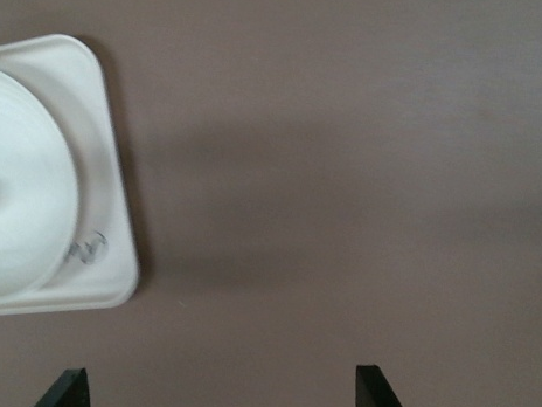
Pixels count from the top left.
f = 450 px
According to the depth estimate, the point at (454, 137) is 0.324 metres from the camera.
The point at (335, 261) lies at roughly 0.352 metres from the camera.
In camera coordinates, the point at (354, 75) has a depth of 0.327 metres.
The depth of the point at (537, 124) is 0.315 metres.
